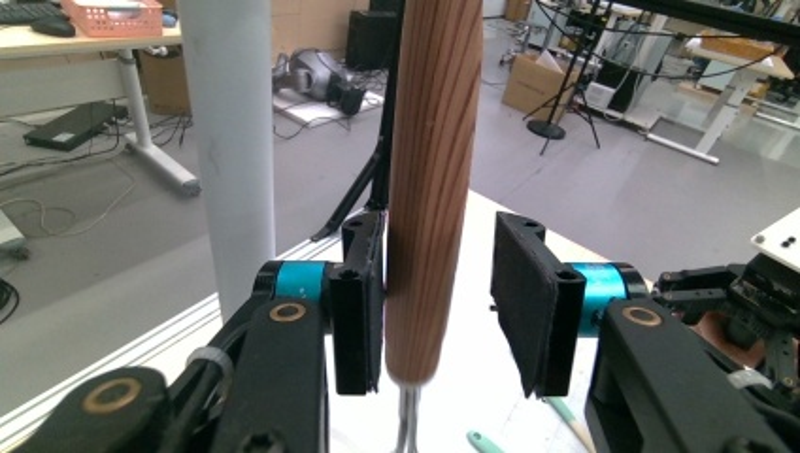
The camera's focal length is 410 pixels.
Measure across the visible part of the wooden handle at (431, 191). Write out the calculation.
True size ≈ 1.6 cm
Opposite edges: (391, 188), (464, 194)
Size in the image = √((464 − 391)² + (194 − 188)²) = 73 px
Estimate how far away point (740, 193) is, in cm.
254.5
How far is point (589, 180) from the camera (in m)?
2.36
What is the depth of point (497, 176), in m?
2.21
